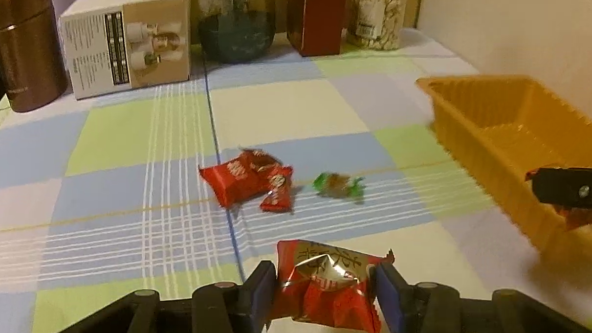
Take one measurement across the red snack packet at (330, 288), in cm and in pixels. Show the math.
Actual span ≈ 3.3 cm
Endpoints: (326, 325), (336, 246)
Apparent span = √((336 − 326)² + (325 − 246)²) = 80 px
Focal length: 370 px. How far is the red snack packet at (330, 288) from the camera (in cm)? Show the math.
Depth = focal length × actual span ÷ apparent span = 370 × 3.3 ÷ 80 = 15.3 cm
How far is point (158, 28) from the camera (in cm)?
42.9
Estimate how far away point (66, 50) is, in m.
0.389
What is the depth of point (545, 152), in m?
0.415
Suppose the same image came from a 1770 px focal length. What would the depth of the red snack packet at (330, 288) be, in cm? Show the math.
Depth = focal length × actual span ÷ apparent span = 1770 × 3.3 ÷ 80 = 73.0 cm
